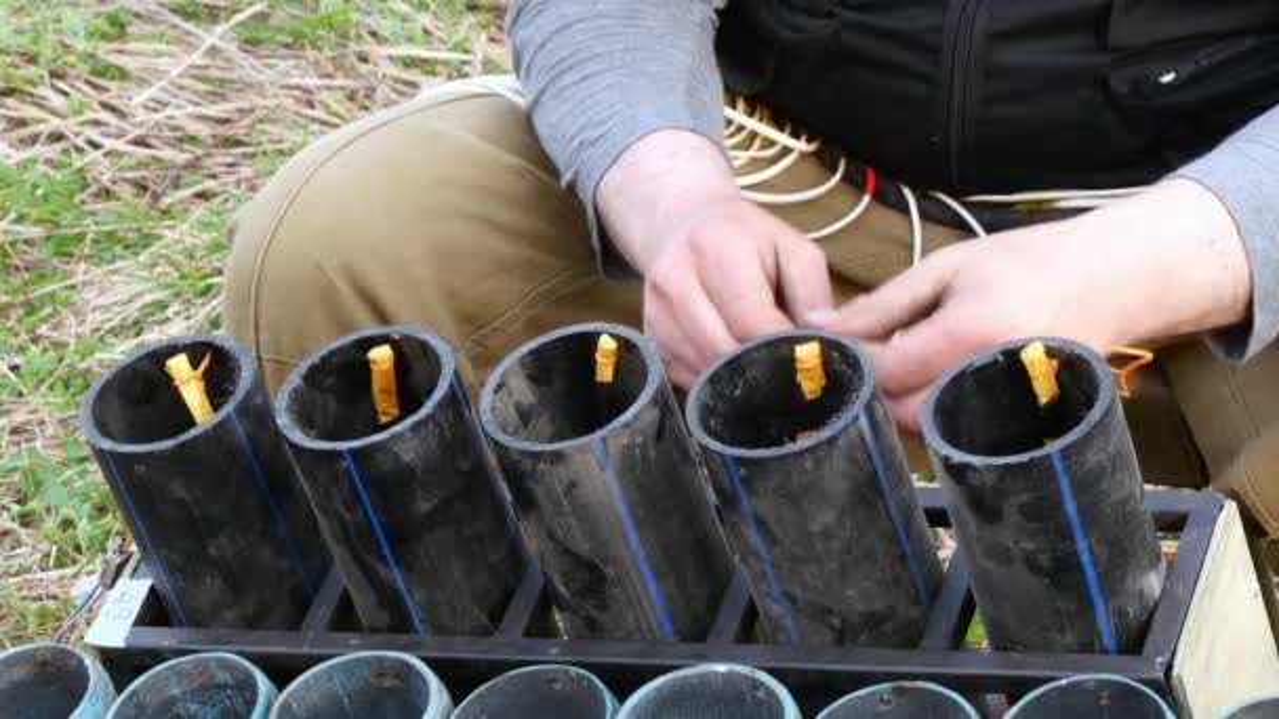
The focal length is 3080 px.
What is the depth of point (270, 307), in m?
1.928
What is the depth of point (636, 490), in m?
1.585
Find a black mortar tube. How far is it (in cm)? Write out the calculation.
Position in the image: (817, 497)
Edges: (749, 345), (880, 644)
Span in the image = √((880 - 749)² + (644 - 345)²) = 326 px
Real span ≈ 16.7 cm
Depth = focal length · real span / span in the image = 3080 · 16.7 / 326 = 157.8 cm
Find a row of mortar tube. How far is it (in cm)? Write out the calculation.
Position in the image: (630, 492)
Edges: (99, 459), (1151, 526)
Span in the image = √((1151 - 99)² + (526 - 459)²) = 1054 px
Real span ≈ 55.0 cm
Depth = focal length · real span / span in the image = 3080 · 55.0 / 1054 = 160.7 cm
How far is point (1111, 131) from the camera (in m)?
1.895
